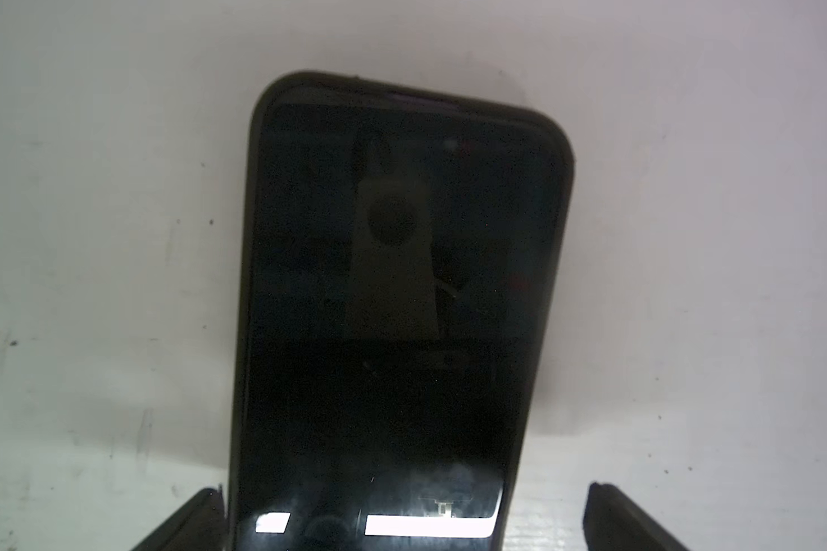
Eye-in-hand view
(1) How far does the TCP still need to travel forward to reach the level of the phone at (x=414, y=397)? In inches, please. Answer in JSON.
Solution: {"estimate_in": 0.6}
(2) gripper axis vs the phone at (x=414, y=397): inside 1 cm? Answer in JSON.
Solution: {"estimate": false}
